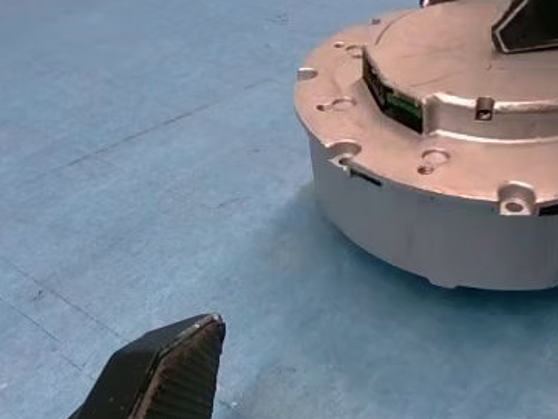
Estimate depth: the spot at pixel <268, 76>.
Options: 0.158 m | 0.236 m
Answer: 0.236 m
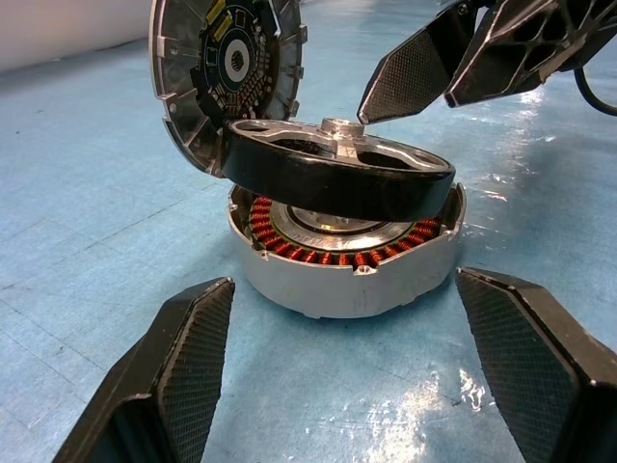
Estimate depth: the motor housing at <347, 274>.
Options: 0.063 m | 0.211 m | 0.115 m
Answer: 0.115 m
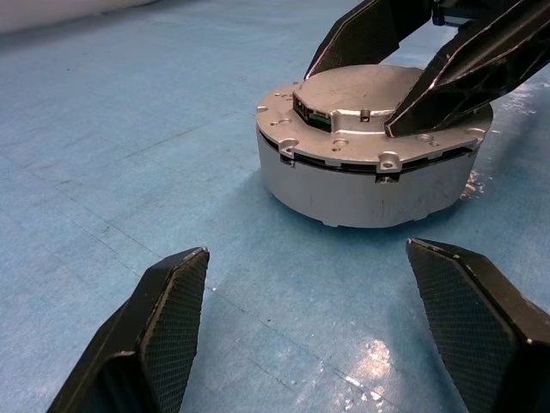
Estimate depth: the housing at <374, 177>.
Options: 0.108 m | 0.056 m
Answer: 0.108 m
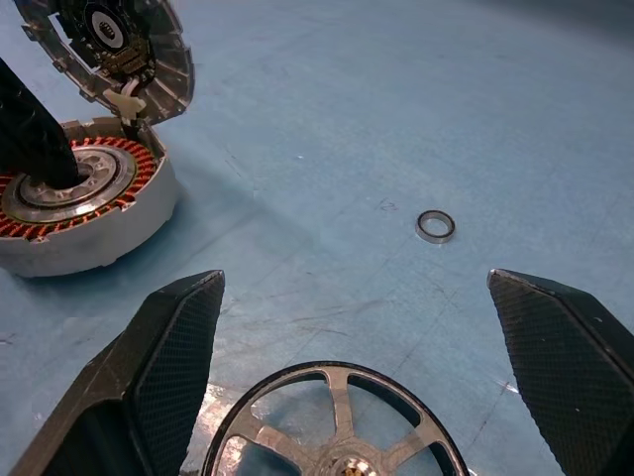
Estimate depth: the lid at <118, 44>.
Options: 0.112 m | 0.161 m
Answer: 0.161 m
